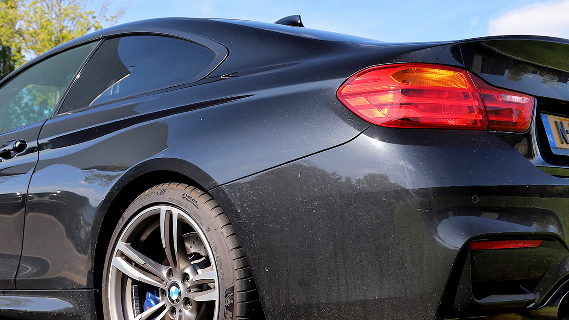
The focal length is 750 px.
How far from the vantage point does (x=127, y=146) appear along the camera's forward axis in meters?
2.97

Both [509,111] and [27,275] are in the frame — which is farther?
[27,275]

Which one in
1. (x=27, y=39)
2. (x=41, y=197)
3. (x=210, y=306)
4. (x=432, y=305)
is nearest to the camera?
(x=432, y=305)

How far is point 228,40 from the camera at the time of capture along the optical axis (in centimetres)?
303

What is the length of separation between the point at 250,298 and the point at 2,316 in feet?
5.17

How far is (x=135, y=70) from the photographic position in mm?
3333

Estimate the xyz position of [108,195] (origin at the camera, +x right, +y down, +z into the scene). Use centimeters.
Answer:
(-71, 14, 297)

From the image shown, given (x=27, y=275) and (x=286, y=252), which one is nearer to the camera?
(x=286, y=252)

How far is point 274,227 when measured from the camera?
2474 millimetres

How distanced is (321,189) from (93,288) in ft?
3.89

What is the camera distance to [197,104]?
2831 mm

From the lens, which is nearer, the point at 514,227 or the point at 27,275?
the point at 514,227

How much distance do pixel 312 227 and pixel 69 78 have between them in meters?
1.81

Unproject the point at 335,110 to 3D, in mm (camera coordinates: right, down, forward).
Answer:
(164, -158, 2429)

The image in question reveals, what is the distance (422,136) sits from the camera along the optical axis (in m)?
2.32

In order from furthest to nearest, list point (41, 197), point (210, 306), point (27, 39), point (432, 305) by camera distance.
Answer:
point (27, 39) → point (41, 197) → point (210, 306) → point (432, 305)

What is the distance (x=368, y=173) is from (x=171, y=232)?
2.82 ft

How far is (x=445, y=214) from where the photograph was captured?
224 centimetres

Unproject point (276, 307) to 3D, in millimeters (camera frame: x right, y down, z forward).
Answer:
(-27, 488, 2484)

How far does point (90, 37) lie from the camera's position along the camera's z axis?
374 cm

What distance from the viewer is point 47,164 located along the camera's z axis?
10.9 ft

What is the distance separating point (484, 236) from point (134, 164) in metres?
1.35

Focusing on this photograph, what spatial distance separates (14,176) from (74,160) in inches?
19.4
